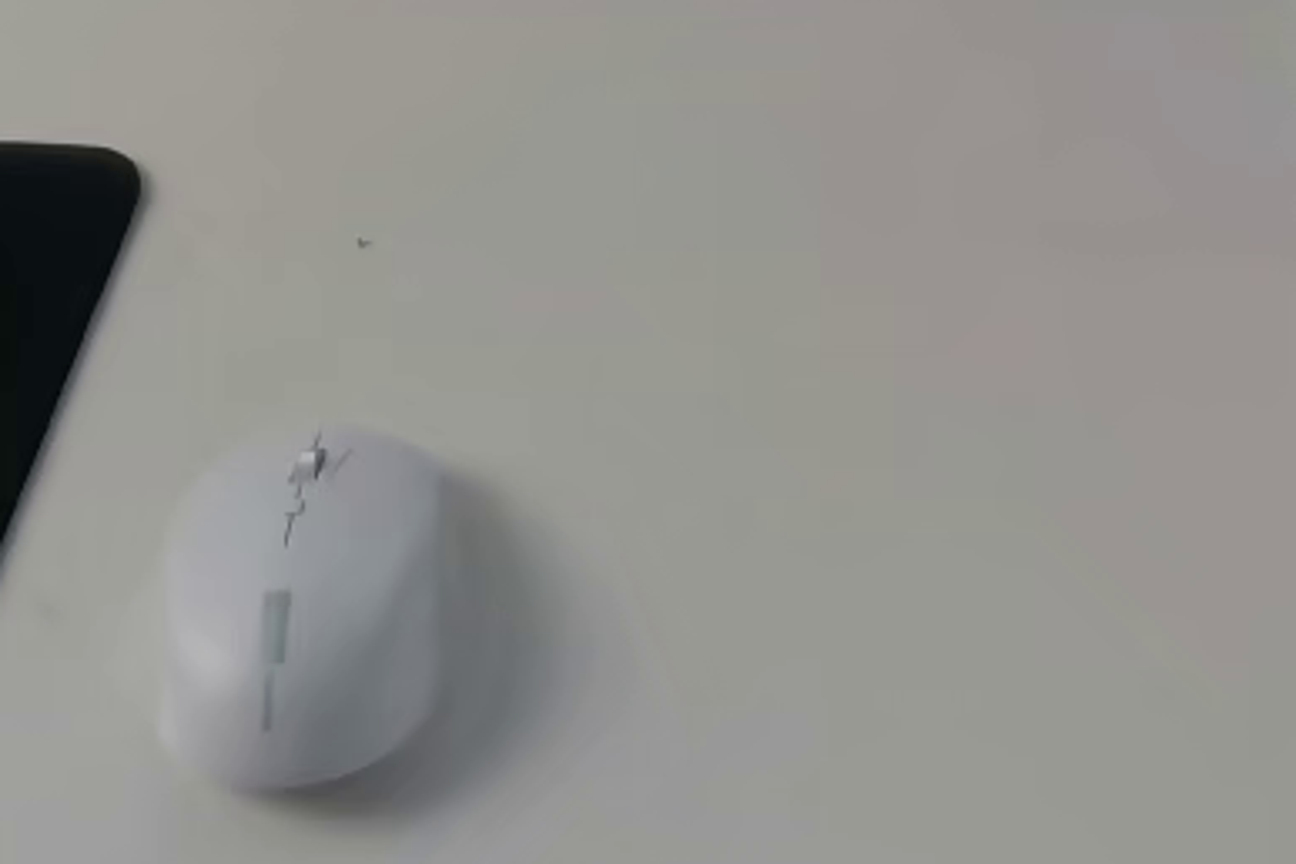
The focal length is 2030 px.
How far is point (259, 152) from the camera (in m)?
0.542
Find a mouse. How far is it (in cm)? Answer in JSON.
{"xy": [306, 547], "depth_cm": 40.9}
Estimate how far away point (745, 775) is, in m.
0.416
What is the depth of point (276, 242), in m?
0.520
